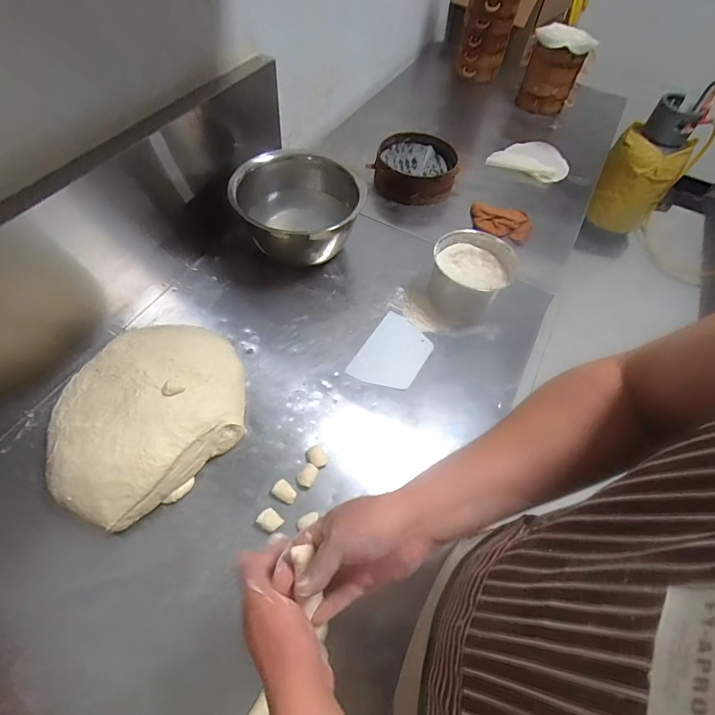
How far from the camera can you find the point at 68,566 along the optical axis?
0.619 metres

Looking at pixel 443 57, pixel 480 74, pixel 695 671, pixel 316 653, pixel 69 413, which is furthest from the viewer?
pixel 443 57

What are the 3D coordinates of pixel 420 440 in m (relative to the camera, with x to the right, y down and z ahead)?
(0.115, 0.152, 0.771)

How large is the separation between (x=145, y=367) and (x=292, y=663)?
21.03 inches

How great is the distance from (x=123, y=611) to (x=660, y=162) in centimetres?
269.0

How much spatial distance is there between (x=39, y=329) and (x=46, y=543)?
1.426 feet

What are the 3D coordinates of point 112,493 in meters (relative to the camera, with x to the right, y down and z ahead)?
(-0.357, 0.198, 0.612)

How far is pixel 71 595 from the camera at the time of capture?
59.8 centimetres

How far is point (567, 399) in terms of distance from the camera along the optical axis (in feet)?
1.287

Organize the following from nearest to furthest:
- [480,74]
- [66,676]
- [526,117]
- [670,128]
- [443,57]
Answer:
[66,676]
[526,117]
[480,74]
[443,57]
[670,128]

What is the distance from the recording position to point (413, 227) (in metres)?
1.175

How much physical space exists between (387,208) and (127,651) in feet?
3.579

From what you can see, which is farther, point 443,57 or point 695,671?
point 443,57

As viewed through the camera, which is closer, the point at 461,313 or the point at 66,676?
the point at 66,676

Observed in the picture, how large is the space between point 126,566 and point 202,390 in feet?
0.924

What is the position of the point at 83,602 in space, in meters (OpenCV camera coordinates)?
(-0.389, 0.347, 0.595)

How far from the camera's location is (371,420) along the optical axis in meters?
0.784

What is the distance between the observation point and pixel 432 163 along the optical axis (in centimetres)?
122.3

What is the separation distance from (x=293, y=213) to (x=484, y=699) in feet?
3.258

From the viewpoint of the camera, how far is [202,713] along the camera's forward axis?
54.0 centimetres

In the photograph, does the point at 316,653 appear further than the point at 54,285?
No

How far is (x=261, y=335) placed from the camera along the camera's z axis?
2.953ft

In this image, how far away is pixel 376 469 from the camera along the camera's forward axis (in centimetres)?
72.4
